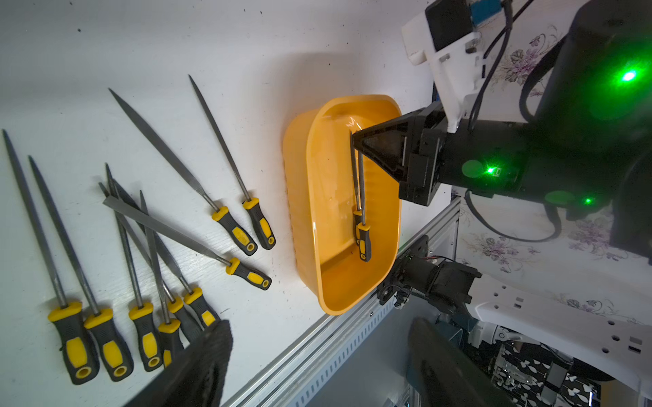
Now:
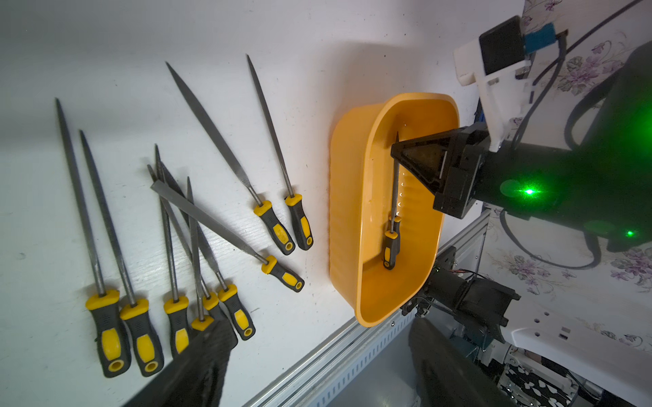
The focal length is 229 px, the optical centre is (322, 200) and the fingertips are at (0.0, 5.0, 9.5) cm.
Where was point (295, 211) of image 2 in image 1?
[254, 214]
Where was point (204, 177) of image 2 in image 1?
[158, 190]
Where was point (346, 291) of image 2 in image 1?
[312, 284]
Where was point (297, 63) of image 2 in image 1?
[240, 78]
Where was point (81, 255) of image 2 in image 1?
[39, 271]
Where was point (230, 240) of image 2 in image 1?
[190, 246]
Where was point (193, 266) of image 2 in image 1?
[154, 273]
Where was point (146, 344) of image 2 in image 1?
[113, 350]
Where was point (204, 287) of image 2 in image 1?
[168, 292]
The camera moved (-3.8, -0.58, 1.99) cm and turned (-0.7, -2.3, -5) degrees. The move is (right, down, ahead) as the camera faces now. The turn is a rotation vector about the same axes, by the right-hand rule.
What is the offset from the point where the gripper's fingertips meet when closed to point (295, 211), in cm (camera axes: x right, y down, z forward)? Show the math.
In image 1: (254, 214)
Lens distortion: small
Without the rotation = (254, 214) rotated by (0.7, 2.3, 5) degrees = (263, 206)
Shift in x = 263 - 295 = -32 px
Pixels from centre = 263 - 322 = -59 px
Depth = (focal length · move right - pixels from centre · move ahead) / shift = (229 · (-3.8) - (-59) · 1.99) / (-32) = (-870.2 - (-117.41)) / (-32) = -752.79 / (-32) = 23.5 cm
Right of the camera = (x - centre x) · depth / focal length = (295 - 322) · 23.5 / 229 = -2.8 cm
Down from the camera = (y - centre y) · depth / focal length = (211 - 200) · 23.5 / 229 = 1.1 cm
From the fingertips = (right, down, depth) - fingertips = (-2.8, 1.1, 23.5) - (0.0, 5.0, 9.5) = (-2.8, -3.9, 14.0) cm
Is that point where the fingertips would close? no
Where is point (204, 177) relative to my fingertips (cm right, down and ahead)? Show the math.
In image 1: (158, 190)
Lens distortion: small
Without the rotation = (158, 190) rotated by (0.7, 2.3, 5) degrees = (173, 174)
Shift in x = 173 - 204 = -31 px
Pixels from centre = 173 - 322 = -149 px
Depth = (focal length · move right - pixels from centre · move ahead) / shift = (229 · (-3.8) - (-149) · 1.99) / (-31) = (-870.2 - (-296.51)) / (-31) = -573.69 / (-31) = 18.5 cm
Right of the camera ≈ -9.6 cm
Down from the camera ≈ -1.7 cm
From the fingertips = (right, down, depth) - fingertips = (-9.6, -1.7, 18.5) - (0.0, 5.0, 9.5) = (-9.6, -6.7, 9.0) cm
Is that point where the fingertips would close? no
